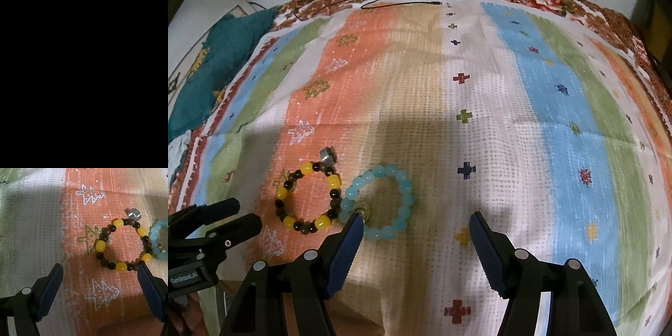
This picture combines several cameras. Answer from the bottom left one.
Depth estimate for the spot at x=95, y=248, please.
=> about 0.16 m
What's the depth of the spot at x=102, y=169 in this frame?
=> about 0.19 m
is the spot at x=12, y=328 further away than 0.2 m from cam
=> nope
